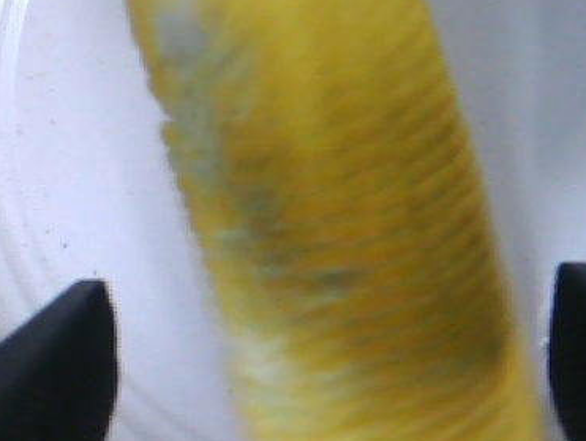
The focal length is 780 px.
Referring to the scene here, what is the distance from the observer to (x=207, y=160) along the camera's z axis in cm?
10.7

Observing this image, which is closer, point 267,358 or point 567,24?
point 267,358

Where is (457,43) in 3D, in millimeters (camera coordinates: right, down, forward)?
(31, -33, 142)

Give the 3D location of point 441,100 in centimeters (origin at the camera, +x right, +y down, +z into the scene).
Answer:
(2.1, -1.7, 10.9)

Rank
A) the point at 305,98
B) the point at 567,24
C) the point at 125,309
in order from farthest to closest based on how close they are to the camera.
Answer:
the point at 125,309
the point at 567,24
the point at 305,98

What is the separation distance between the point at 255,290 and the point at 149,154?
0.235 ft

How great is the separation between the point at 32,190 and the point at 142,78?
38 millimetres

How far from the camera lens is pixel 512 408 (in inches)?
4.49

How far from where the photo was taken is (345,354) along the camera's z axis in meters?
0.108

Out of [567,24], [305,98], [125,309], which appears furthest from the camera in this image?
[125,309]

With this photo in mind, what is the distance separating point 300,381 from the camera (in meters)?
0.112

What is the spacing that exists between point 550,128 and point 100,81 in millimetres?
95

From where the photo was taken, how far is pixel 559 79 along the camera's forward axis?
0.137 meters

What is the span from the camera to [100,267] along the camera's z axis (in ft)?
0.605

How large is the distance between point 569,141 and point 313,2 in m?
0.065

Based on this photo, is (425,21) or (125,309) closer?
(425,21)

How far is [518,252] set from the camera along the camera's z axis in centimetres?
15.1

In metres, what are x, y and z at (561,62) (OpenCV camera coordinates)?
(0.048, -0.028, 0.136)

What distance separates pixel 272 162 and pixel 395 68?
0.021 meters

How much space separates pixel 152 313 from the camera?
0.602ft

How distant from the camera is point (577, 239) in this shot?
0.146 meters

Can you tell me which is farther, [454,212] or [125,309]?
[125,309]
